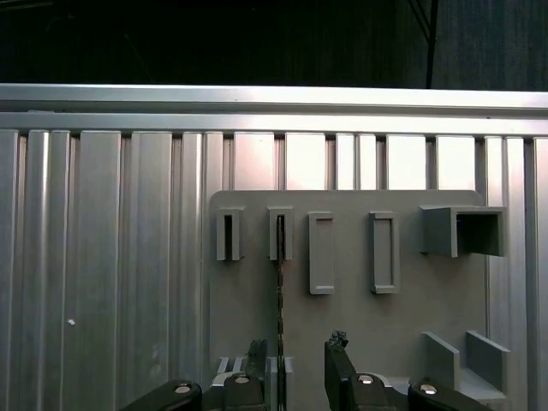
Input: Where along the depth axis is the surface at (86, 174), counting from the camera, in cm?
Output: 25.8 cm.
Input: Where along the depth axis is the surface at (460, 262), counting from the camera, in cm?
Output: 25.8 cm.
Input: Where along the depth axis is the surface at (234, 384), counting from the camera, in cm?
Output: 10.7 cm.
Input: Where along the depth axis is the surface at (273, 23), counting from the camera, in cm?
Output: 111.0 cm.
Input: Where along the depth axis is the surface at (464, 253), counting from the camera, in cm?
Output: 25.8 cm.
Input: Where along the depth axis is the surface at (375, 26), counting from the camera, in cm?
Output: 112.2 cm.
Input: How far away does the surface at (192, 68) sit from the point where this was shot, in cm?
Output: 109.4 cm.
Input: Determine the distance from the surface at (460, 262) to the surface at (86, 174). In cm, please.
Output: 29.5 cm.
